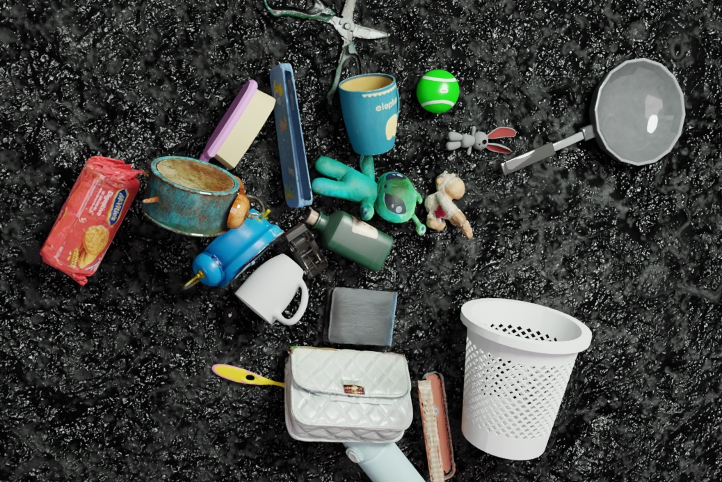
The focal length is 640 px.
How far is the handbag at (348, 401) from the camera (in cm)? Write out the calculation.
Edge pixels: (284, 394), (410, 394)
True span ≈ 19.0 cm
Apparent span = 410 - 284 = 126 px
Depth = focal length × true span / apparent span = 640 × 19.0 / 126 = 96.5 cm
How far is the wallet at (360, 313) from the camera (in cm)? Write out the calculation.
Edge pixels: (325, 317), (395, 317)
True span ≈ 11.0 cm
Apparent span = 395 - 325 = 70 px
Depth = focal length × true span / apparent span = 640 × 11.0 / 70 = 100.6 cm
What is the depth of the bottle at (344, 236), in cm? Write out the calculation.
Edge pixels: (307, 216), (387, 256)
True span ≈ 13.6 cm
Apparent span = √((387 - 307)² + (256 - 216)²) = 89 px
Depth = focal length × true span / apparent span = 640 × 13.6 / 89 = 97.8 cm
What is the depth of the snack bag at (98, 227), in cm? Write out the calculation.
Edge pixels: (121, 160), (64, 273)
True span ≈ 17.2 cm
Apparent span = √((121 - 64)² + (273 - 160)²) = 127 px
Depth = focal length × true span / apparent span = 640 × 17.2 / 127 = 86.7 cm
